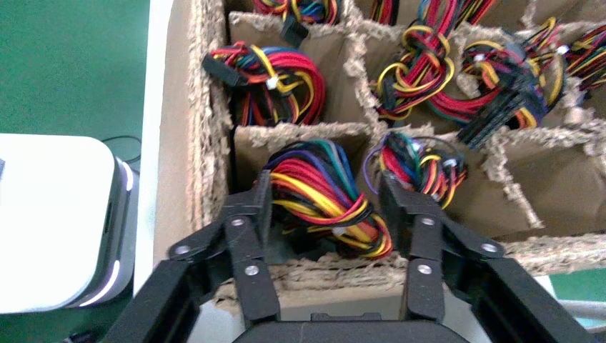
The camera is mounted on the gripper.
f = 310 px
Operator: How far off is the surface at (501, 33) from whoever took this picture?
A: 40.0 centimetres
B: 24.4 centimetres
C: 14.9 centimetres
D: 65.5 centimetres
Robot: B
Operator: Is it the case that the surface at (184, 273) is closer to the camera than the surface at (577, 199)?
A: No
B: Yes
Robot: B
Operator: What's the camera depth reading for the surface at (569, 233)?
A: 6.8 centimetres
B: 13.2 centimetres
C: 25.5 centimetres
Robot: C
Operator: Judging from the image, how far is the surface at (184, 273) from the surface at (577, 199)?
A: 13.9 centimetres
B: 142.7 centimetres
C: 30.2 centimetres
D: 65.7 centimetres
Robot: C
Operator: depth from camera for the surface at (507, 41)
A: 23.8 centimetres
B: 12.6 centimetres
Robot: A
